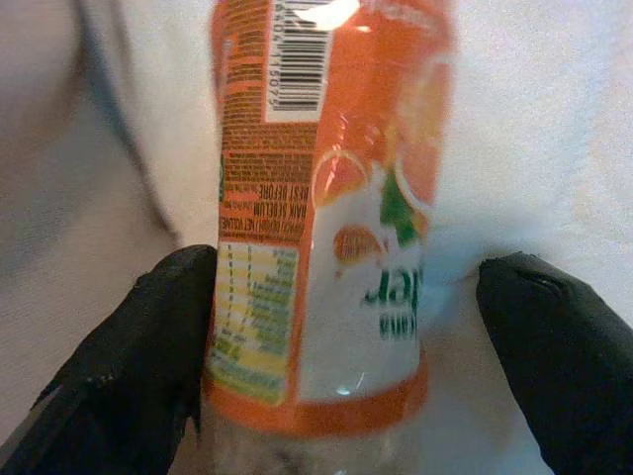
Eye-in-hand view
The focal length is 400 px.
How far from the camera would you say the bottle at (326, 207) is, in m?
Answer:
Roughly 0.068 metres
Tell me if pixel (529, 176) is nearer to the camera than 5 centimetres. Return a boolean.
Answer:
False
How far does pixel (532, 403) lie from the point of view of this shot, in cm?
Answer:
Roughly 7.6 centimetres
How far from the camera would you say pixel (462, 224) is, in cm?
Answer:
Roughly 9.4 centimetres
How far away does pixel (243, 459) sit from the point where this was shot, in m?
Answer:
Roughly 0.076 metres
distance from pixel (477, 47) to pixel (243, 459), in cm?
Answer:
Roughly 10.0 centimetres
